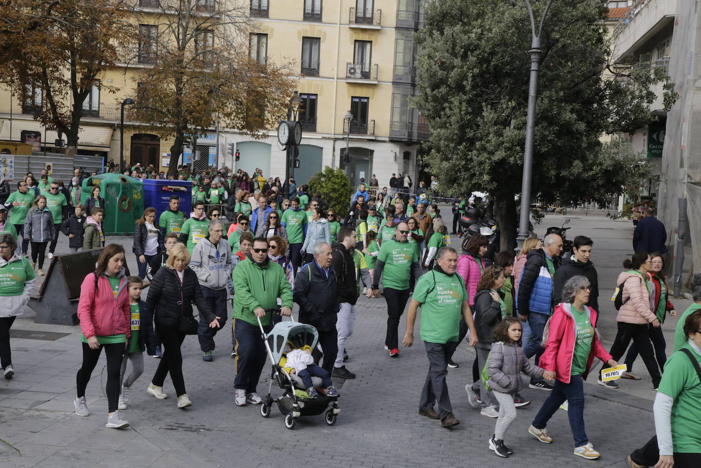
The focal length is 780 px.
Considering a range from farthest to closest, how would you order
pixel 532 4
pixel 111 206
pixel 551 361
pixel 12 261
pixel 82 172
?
pixel 82 172 → pixel 111 206 → pixel 532 4 → pixel 12 261 → pixel 551 361

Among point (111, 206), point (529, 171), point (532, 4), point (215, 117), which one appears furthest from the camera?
point (215, 117)

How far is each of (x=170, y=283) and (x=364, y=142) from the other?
4137cm

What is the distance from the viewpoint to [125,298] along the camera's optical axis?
23.3 ft

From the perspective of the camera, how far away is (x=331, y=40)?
47375 millimetres

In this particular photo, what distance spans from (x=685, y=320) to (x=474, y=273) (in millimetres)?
4223

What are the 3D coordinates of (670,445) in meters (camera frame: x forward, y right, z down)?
(4.55, 1.87, 1.23)

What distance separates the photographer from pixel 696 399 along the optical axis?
4613mm

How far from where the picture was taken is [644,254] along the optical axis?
8.87m

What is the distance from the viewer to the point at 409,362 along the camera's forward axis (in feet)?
33.4

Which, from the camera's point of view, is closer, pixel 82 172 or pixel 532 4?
pixel 532 4

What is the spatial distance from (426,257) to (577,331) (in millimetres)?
5922

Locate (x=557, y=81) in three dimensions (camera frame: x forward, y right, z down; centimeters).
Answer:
(1709, 455, -335)

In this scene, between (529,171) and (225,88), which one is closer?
(529,171)

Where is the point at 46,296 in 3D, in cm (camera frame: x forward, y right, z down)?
(1119, -437, 90)

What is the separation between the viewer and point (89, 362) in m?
7.02

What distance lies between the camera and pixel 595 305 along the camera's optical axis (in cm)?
935

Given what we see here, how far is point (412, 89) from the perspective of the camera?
48.0 meters

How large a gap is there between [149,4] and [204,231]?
34331 millimetres

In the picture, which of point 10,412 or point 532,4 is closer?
point 10,412

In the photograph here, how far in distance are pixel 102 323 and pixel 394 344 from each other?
15.0ft

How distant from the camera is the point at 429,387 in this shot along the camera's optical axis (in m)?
7.77

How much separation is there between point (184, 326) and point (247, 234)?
2.06 meters
